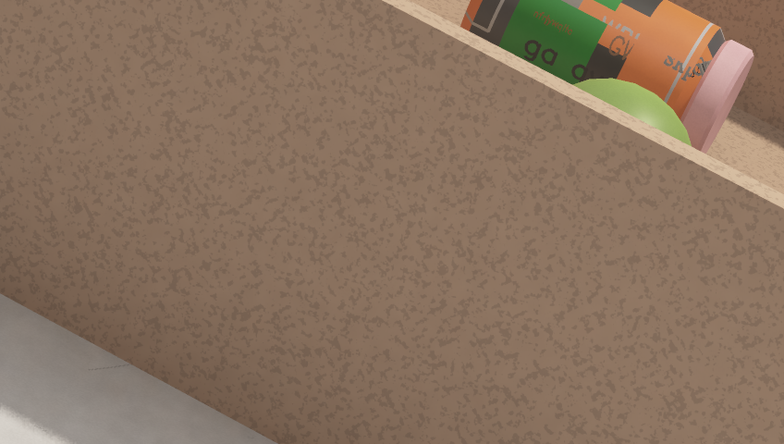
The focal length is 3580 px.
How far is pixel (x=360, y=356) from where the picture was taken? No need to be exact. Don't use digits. one hundred twenty-nine centimetres
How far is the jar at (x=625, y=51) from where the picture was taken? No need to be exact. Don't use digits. one hundred sixty-nine centimetres
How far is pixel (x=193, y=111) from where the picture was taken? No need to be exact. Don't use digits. one hundred twenty-eight centimetres
